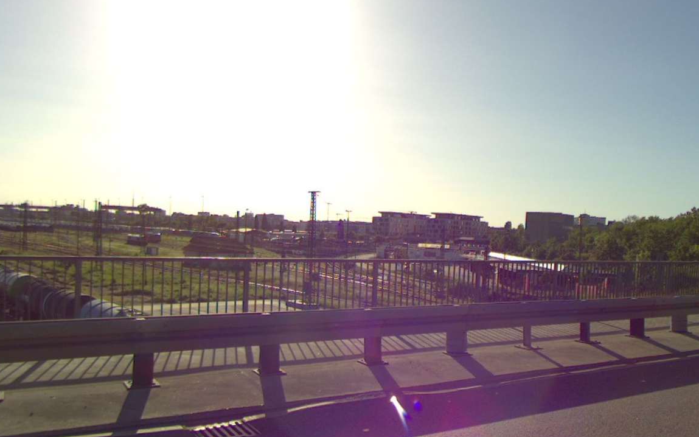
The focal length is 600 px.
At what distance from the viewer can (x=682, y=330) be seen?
10269mm

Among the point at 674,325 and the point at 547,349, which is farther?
the point at 674,325

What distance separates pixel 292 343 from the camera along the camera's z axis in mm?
7619

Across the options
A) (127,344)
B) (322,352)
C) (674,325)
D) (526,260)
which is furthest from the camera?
(526,260)

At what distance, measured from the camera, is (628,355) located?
8.32 m

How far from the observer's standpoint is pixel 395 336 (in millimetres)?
8351

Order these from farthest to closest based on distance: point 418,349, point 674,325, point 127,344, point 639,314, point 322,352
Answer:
point 674,325 > point 639,314 > point 418,349 > point 322,352 > point 127,344

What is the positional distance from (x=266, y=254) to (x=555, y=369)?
445 centimetres

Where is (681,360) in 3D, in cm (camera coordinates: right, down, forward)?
(455, 187, 813)

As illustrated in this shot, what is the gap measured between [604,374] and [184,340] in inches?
195

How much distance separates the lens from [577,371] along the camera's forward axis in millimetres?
7256

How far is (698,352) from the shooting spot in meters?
8.65

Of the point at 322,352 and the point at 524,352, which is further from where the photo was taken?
the point at 524,352

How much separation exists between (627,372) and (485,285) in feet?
15.2

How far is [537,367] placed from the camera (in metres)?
7.39

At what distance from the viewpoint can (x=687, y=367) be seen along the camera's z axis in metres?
7.66

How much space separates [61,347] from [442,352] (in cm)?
446

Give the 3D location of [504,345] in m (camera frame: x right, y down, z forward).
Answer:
(2.12, 1.67, 8.13)

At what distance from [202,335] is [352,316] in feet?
5.63

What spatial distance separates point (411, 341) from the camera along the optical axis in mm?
8129

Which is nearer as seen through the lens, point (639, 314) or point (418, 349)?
point (418, 349)

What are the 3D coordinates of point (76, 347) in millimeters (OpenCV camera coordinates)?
(-2398, 1090, 5209)

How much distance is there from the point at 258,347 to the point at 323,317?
117 cm
